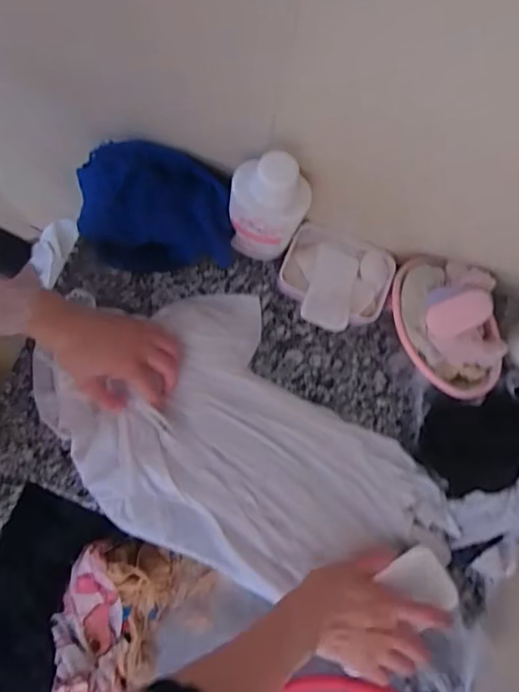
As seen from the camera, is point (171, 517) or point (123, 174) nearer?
point (123, 174)

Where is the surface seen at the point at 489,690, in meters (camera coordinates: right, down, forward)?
(0.232, 0.344, 0.623)

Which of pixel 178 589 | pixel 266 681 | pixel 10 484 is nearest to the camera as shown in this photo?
pixel 266 681

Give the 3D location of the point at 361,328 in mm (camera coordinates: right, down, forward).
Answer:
(124, -25, 660)

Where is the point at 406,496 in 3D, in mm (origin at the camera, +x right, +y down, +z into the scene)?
(161, 160, 630)

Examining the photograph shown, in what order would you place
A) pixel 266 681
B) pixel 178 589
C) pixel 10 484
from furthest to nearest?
pixel 178 589 > pixel 10 484 > pixel 266 681

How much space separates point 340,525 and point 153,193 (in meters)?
0.420

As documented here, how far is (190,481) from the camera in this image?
0.623 m

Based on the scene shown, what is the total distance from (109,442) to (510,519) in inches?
16.76

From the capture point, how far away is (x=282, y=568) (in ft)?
2.044

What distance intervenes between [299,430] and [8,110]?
0.570 meters

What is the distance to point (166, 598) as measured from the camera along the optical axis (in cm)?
72.0

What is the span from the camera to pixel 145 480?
614 millimetres

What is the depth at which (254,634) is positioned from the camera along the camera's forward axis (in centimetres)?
51.8

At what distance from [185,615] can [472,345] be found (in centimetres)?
50.5

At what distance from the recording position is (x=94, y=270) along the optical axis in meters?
0.632

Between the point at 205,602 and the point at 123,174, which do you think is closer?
the point at 123,174

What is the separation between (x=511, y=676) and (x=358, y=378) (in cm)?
32.2

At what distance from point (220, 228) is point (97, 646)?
52.7cm

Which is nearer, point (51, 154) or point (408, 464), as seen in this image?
point (408, 464)

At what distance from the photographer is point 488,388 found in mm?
594

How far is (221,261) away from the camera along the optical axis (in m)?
0.643

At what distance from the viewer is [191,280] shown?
64.5 centimetres
